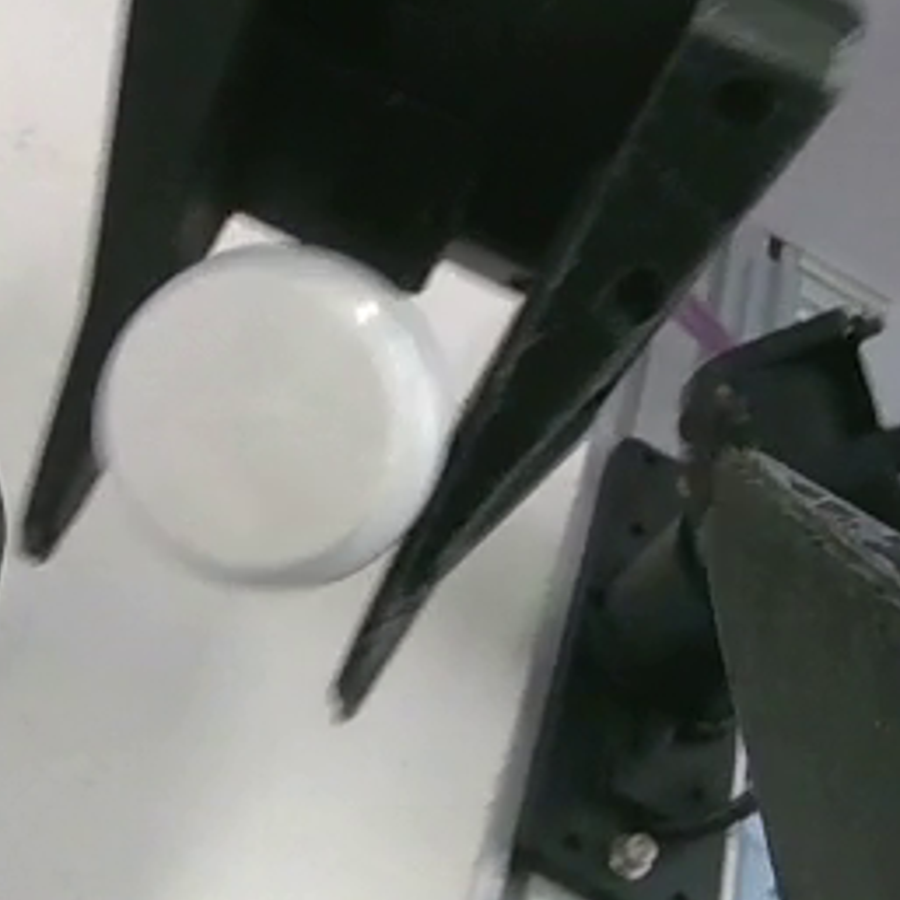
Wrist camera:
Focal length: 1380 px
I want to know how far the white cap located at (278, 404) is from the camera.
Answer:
173 millimeters from the camera.
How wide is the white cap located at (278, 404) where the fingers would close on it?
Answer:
Roughly 44 millimeters.
